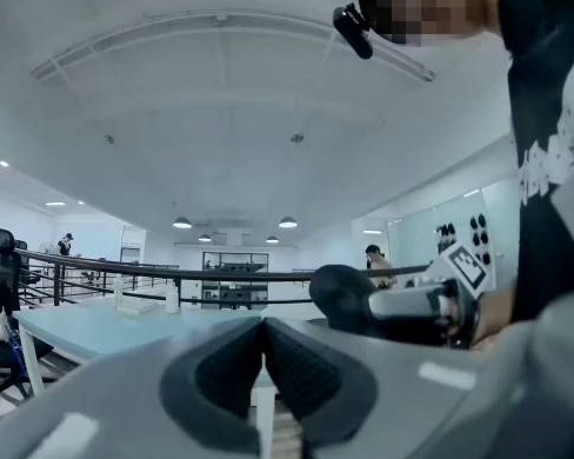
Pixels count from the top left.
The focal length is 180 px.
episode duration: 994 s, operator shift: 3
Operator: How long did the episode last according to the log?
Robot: The episode lasted 994 s.
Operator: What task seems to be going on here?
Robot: Someone seems to be handling a gripper device near a table, but the exact task isn't clear.
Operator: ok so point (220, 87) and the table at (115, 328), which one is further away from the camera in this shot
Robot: point (220, 87)
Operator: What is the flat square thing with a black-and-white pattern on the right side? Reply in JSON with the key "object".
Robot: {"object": "fiducial marker"}
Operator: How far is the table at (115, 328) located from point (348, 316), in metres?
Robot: about 0.94 metres
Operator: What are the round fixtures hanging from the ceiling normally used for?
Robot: They are normally used to light up the room.
